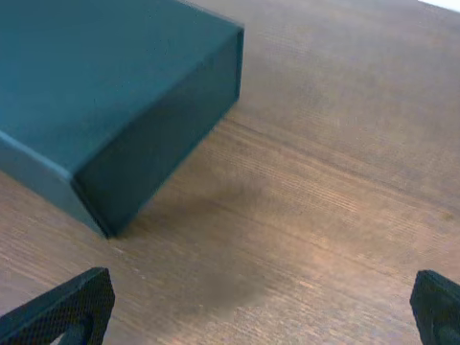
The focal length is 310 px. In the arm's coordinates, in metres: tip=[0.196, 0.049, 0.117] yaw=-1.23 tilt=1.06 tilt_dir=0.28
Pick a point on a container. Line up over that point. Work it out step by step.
Container: pixel (82, 86)
Going straight down, the gripper lands at: (238, 343)
Offset right in the picture ≈ -0.112 m
Offset up in the picture ≈ 0.133 m
Picture right, in the arm's axes = (cos(yaw), sin(yaw)) = (cos(-1.23), sin(-1.23)) = (0.334, -0.942)
Picture up, in the arm's axes = (-sin(yaw), cos(yaw)) = (0.942, 0.334)
Move = offset right × picture right + offset up × picture up = -0.112 × (0.334, -0.942) + 0.133 × (0.942, 0.334) = (0.088, 0.150) m
New position = tip + move = (0.196, 0.049) + (0.088, 0.150) = (0.284, 0.199) m
Distance to move = √(0.088² + 0.150²) = 0.174 m
Already lined up (within 0.02 m)? 0.174 ≥ 0.02, so no
